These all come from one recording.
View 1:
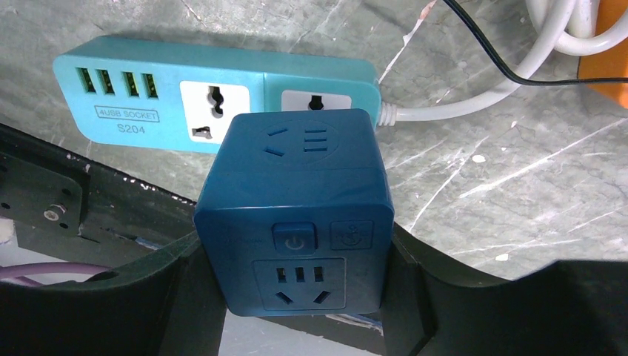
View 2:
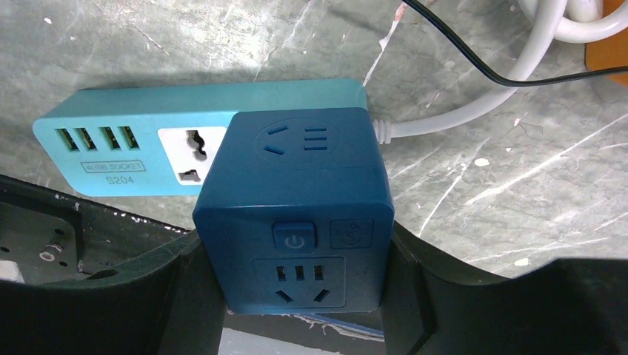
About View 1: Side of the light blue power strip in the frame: left.
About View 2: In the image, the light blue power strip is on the left.
